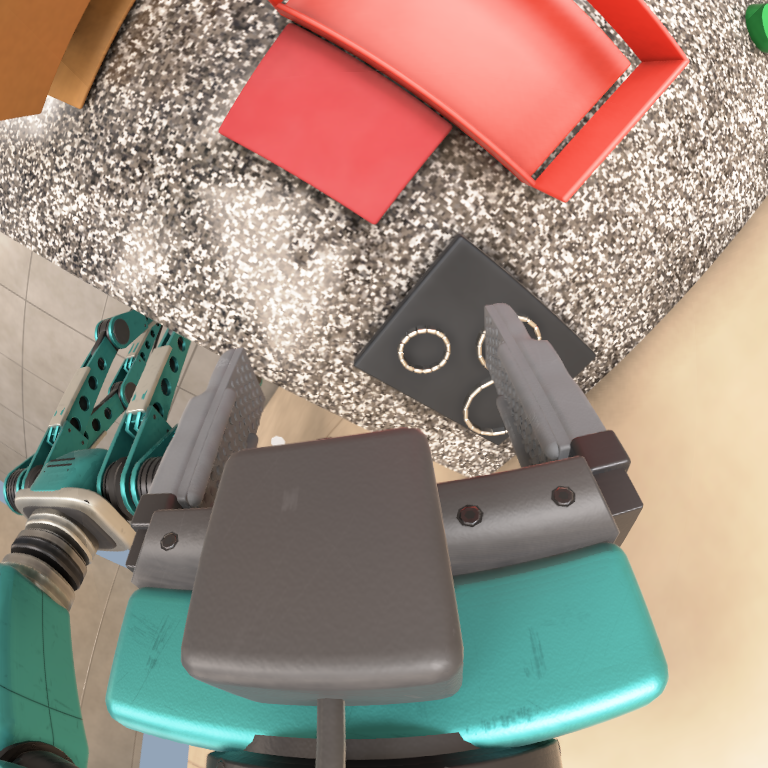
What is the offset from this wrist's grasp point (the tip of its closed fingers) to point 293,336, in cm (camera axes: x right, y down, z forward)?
(-4.9, -1.7, 8.2)

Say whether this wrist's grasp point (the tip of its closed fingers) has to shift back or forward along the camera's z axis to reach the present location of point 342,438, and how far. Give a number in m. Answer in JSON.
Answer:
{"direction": "back", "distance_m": 0.101}

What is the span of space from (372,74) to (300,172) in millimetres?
59

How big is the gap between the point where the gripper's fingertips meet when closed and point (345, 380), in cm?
10.6

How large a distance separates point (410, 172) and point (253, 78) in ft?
0.29

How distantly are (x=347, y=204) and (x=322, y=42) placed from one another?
0.274 feet

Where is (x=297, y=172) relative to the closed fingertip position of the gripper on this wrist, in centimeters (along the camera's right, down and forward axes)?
(-3.5, -9.0, 1.3)

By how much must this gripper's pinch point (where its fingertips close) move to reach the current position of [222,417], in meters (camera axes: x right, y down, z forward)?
(-0.045, 0.023, -0.038)

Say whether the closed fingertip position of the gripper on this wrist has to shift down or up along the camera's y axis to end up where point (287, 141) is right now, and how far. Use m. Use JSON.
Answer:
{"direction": "up", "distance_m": 0.103}

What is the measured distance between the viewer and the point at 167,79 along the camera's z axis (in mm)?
140

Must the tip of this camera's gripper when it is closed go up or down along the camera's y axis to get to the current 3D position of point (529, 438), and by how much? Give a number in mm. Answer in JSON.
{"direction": "down", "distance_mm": 28}

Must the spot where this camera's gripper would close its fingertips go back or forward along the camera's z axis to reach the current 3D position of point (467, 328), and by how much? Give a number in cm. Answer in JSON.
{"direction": "forward", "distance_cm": 6.8}

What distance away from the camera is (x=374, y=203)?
0.18 m

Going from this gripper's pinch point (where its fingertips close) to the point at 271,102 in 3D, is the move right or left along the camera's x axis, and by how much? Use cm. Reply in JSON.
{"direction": "left", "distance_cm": 4.6}

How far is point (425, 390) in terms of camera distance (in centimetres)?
25.2

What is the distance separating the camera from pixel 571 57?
13.5 centimetres

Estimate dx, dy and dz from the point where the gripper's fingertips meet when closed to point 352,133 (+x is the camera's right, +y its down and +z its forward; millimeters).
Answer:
(-8, -106, 3)

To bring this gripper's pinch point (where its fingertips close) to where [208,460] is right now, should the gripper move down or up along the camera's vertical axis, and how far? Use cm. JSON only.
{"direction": "down", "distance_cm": 3.4}

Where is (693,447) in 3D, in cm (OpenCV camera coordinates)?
(18.4, 3.8, 18.5)

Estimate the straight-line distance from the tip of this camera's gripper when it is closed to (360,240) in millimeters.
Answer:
81
